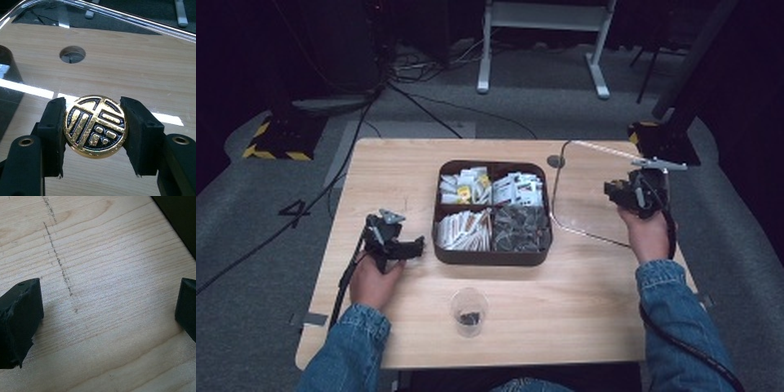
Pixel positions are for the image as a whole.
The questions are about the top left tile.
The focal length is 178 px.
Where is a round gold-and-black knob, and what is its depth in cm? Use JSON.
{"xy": [95, 122], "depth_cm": 8.7}
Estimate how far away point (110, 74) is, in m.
0.305
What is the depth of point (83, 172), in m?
0.215
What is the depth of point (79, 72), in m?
0.311
